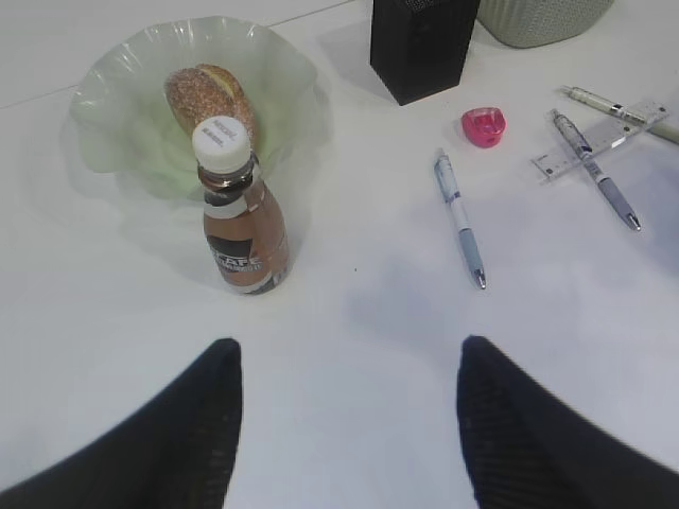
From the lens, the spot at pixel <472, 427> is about 10.7 cm away.
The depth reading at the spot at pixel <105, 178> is 48.7 cm.
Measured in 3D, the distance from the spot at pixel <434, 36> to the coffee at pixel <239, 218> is 26.7 cm.
